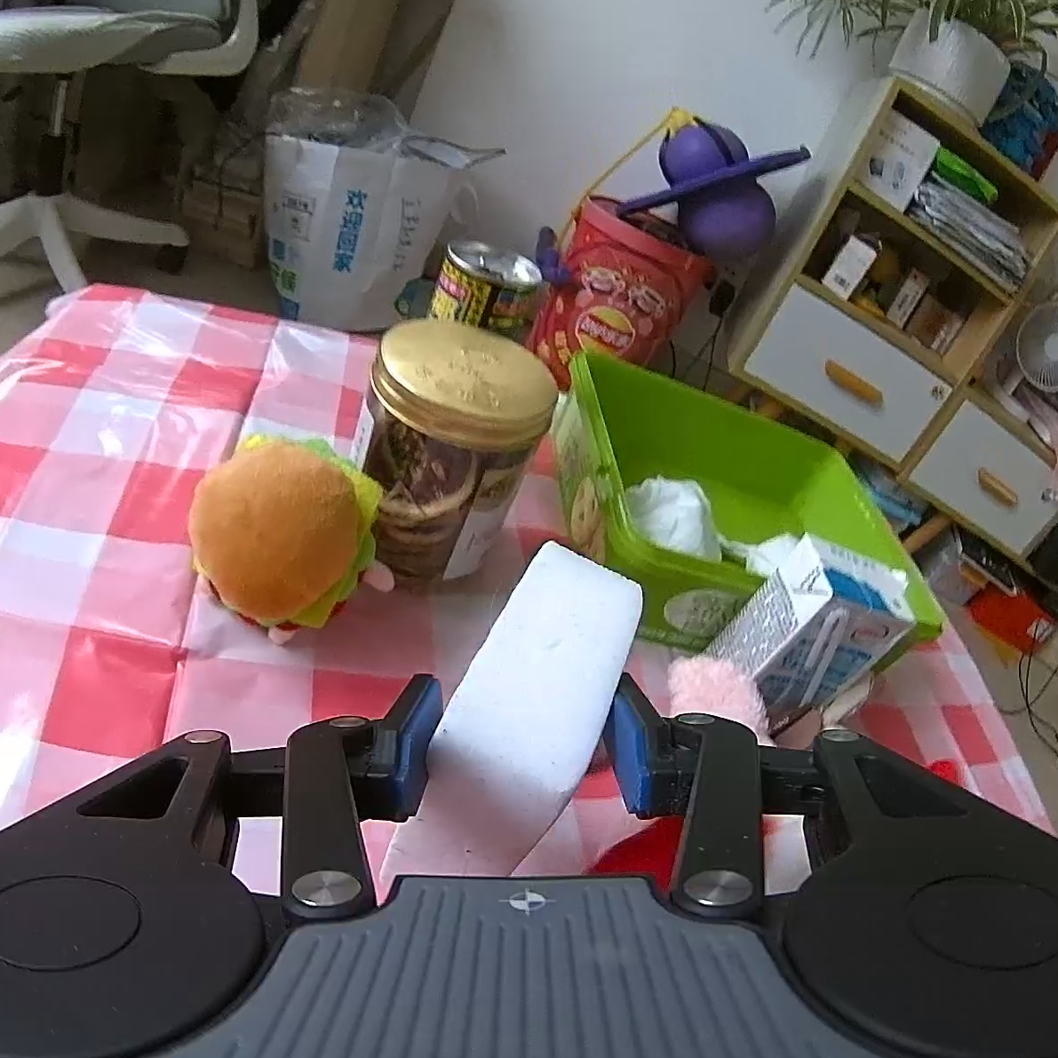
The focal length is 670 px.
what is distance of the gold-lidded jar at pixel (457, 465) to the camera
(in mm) 273
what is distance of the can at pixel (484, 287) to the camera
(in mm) 322
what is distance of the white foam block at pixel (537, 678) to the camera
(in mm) 134
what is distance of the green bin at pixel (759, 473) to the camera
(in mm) 522
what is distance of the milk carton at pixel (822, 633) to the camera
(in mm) 281
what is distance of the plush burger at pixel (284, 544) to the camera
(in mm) 235
